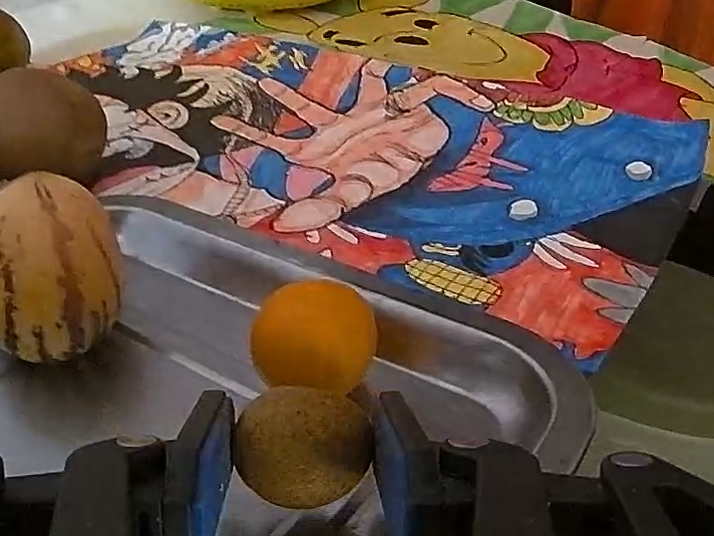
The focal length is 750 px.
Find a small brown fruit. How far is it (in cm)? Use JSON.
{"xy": [34, 121], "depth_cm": 28.8}
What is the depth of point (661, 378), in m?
0.59
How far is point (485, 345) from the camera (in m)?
0.20
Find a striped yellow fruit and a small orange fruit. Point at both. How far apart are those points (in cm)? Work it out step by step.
Striped yellow fruit: pixel (45, 257), depth ≈ 19.4 cm
Small orange fruit: pixel (313, 334), depth ≈ 18.3 cm
Offset across the image ≈ 7.4 cm
Depth offset = 19.4 - 18.3 = 1.1 cm
Straight-line distance = sqrt(offset across the image^2 + depth offset^2) = sqrt(7.4^2 + 1.1^2) = 7.5 cm
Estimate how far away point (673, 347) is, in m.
0.62
